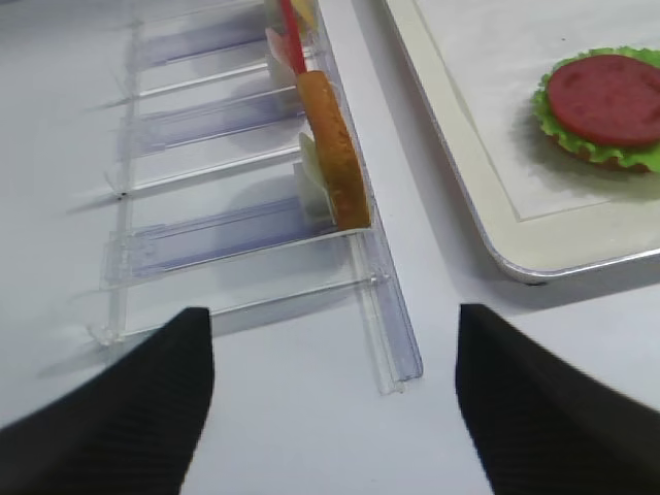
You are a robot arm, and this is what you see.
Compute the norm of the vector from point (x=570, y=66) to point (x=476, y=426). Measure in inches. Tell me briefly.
The segment joining point (x=570, y=66) and point (x=476, y=426) has a length of 12.5 inches.
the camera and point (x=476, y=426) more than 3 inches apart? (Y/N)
Y
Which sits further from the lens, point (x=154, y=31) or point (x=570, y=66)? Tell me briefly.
Of point (x=570, y=66) and point (x=154, y=31), the one farther from the camera is point (x=154, y=31).
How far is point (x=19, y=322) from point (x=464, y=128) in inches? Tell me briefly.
The Euclidean distance from point (x=19, y=322) to point (x=464, y=128) measures 13.0 inches.
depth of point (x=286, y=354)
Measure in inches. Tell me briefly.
From the viewpoint of this photo, point (x=286, y=354) is 11.6 inches away.
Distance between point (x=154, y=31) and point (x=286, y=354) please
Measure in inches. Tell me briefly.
Taking depth into account, point (x=154, y=31) and point (x=286, y=354) are 14.4 inches apart.
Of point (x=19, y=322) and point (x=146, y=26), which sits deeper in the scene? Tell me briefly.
Of point (x=19, y=322) and point (x=146, y=26), the one sitting further away is point (x=146, y=26).
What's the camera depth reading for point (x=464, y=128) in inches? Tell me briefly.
Measured from the camera, point (x=464, y=128) is 14.6 inches away.
